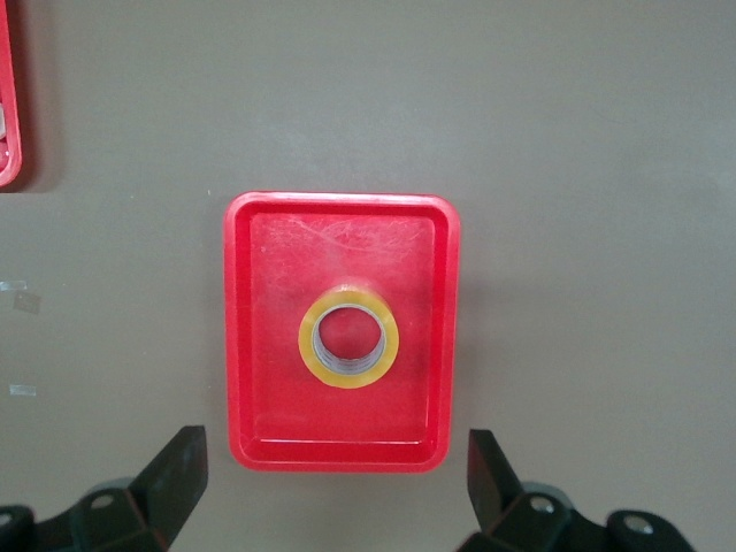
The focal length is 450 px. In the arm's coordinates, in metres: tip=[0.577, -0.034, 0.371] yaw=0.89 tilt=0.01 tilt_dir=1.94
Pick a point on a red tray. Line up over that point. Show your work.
Red tray: at (297, 247)
Spot straight below the gripper: (356, 300)
Gap right in the image ≈ -0.070 m
Gap up in the image ≈ 0.056 m
Image right, in the arm's axes = (cos(yaw), sin(yaw)) = (cos(0.89), sin(0.89)) = (0.629, 0.777)
Image up, in the arm's axes = (-sin(yaw), cos(yaw)) = (-0.777, 0.629)
Move = gap right * image right + gap up * image up = -0.070 * (0.629, 0.777) + 0.056 * (-0.777, 0.629) = (-0.088, -0.019) m
Goal = tip + move = (0.577, -0.034) + (-0.088, -0.019) = (0.489, -0.053) m
Distance to move = sqrt((-0.088)^2 + (-0.019)^2) = 0.090 m
Lined up to begin with (within 0.02 m)? 0.090 >= 0.02, so no
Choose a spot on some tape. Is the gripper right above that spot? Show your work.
Tape: at (334, 370)
Spot straight below the gripper: (356, 300)
Gap right in the image ≈ -0.026 m
Gap up in the image ≈ -0.080 m
Image right, in the arm's axes = (cos(yaw), sin(yaw)) = (cos(0.89), sin(0.89)) = (0.629, 0.777)
Image up, in the arm's axes = (-sin(yaw), cos(yaw)) = (-0.777, 0.629)
Move = gap right * image right + gap up * image up = -0.026 * (0.629, 0.777) + (-0.080) * (-0.777, 0.629) = (0.046, -0.071) m
Goal = tip + move = (0.577, -0.034) + (0.046, -0.071) = (0.623, -0.105) m
Distance to move = sqrt(0.046^2 + (-0.071)^2) = 0.085 m
Lined up (within 0.02 m)? 0.085 >= 0.02, so no
